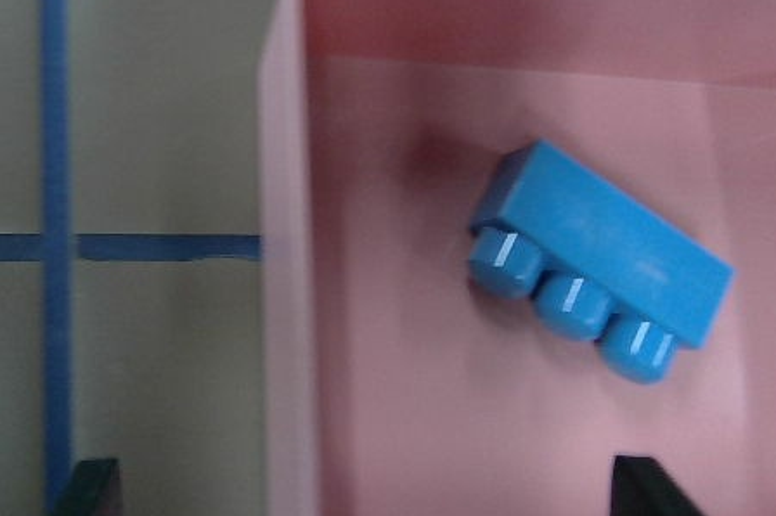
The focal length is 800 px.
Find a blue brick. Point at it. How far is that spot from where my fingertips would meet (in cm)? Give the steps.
Where the fingertips would meet: at (370, 466), depth ≈ 16.0 cm
Blue brick: at (620, 274), depth ≈ 31.3 cm
Forward = object depth - fingertip depth = 31.3 - 16.0 = 15.3 cm
Right of the fingertips ≈ 11.0 cm
Down from the fingertips ≈ -2.0 cm
Distance = √(forward² + right² + down²) = √(15.3² + 11.0² + (-2.0)²) = 18.9 cm
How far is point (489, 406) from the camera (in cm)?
32.5
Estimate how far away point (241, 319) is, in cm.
31.3
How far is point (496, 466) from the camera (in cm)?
32.3
